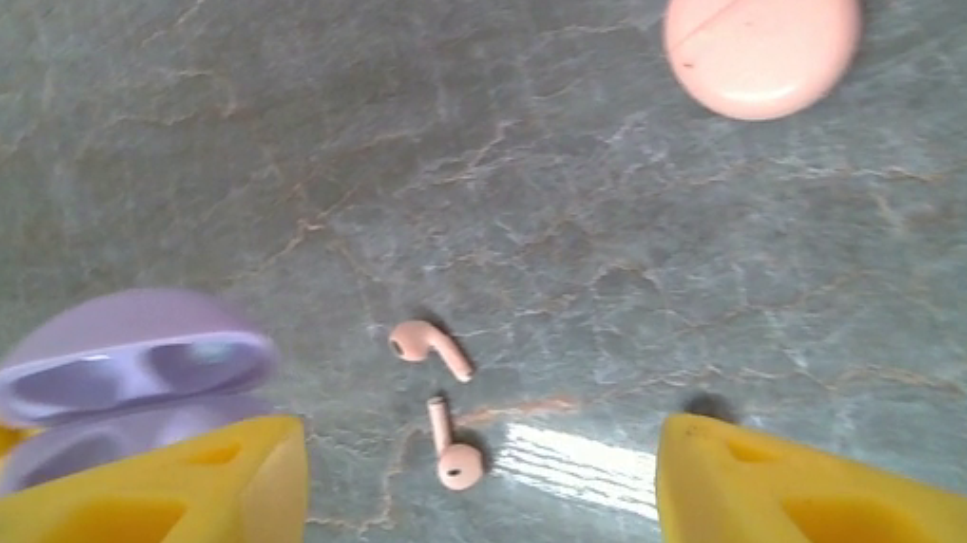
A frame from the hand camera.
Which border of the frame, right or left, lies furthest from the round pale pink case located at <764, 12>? left
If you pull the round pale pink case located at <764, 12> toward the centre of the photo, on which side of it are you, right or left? left
